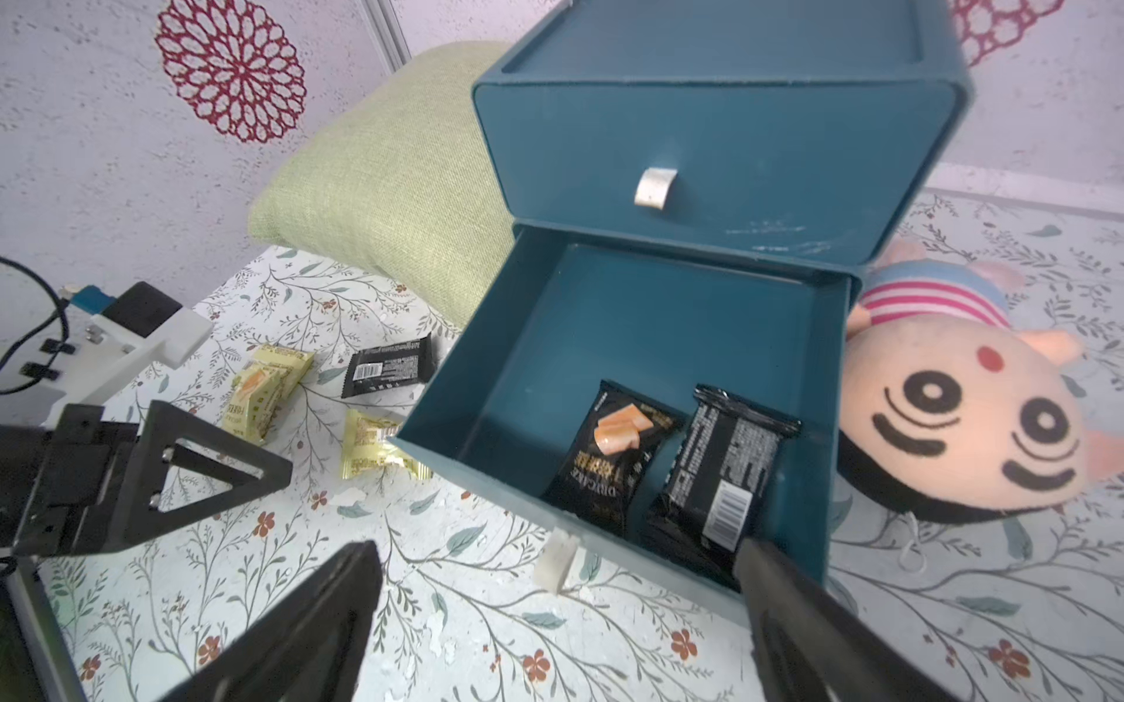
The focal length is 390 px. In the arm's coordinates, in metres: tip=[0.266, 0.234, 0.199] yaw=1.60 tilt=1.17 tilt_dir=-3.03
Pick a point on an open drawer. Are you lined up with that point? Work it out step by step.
Open drawer: pixel (655, 317)
Going straight down, the gripper lands at: (622, 647)
Gap right in the picture: about 0.047 m
Gap up in the picture: about 0.163 m
Picture right, in the arm's axes = (cos(yaw), sin(yaw)) = (cos(1.60), sin(1.60)) = (-0.029, 1.000)
Picture up, in the arm's axes = (-sin(yaw), cos(yaw)) = (-1.000, -0.029)
Move = gap right * picture right + gap up * picture up = 0.047 * (-0.029, 1.000) + 0.163 * (-1.000, -0.029) = (-0.164, 0.042) m
Goal = tip + move = (0.266, 0.234) + (-0.164, 0.042) = (0.102, 0.276) m
Length of the move = sqrt((-0.164)^2 + 0.042^2) = 0.169 m
Lined up (within 0.02 m)? 0.169 >= 0.02, so no
